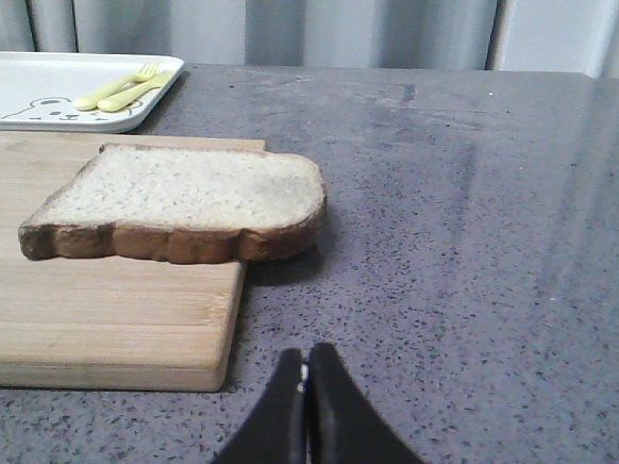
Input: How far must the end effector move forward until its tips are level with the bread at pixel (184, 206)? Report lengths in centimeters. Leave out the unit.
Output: 15.5
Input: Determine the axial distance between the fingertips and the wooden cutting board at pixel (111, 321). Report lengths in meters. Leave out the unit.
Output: 0.088
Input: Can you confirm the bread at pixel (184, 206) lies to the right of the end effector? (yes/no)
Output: no
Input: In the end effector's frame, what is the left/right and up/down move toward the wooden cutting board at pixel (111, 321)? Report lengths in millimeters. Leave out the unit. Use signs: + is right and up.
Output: [-80, -33]
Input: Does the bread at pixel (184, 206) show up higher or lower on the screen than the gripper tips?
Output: higher
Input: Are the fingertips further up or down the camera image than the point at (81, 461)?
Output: up
